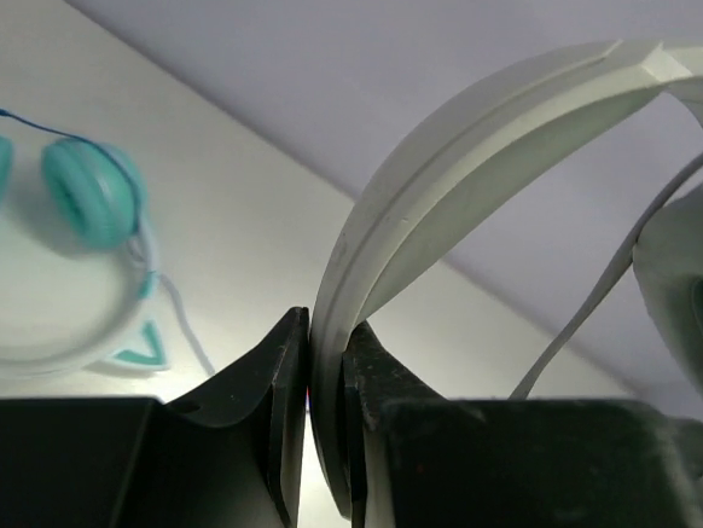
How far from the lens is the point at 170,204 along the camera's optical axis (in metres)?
0.45

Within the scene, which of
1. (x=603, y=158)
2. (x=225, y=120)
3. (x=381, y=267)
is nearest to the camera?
(x=381, y=267)

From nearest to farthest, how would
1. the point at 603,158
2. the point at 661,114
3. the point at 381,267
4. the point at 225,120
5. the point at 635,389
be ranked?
the point at 381,267 < the point at 661,114 < the point at 603,158 < the point at 225,120 < the point at 635,389

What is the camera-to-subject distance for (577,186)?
0.52 meters

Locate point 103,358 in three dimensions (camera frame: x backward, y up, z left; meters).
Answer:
(-0.347, -0.070, 0.185)

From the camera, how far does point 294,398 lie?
0.329 ft

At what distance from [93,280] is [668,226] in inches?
15.37

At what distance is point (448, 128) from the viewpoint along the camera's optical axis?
106 mm

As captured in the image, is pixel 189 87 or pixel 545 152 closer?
pixel 545 152

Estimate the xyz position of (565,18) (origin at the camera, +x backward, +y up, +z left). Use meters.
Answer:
(-0.382, 0.198, -0.173)

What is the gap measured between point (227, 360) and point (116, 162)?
0.632 feet

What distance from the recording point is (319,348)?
0.11 meters

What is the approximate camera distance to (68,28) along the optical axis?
45.3 cm

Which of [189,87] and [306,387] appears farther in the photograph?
[189,87]

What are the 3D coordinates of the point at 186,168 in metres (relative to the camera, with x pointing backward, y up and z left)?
(-0.474, 0.096, 0.167)

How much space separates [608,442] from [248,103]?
0.54 metres

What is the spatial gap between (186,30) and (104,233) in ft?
0.77

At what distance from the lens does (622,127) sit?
453 mm

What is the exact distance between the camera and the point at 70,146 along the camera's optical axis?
0.34 meters

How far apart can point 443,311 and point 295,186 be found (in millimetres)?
250

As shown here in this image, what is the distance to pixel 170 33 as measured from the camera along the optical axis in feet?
1.54

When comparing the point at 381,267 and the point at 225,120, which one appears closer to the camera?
the point at 381,267

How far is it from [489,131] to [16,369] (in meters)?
0.35
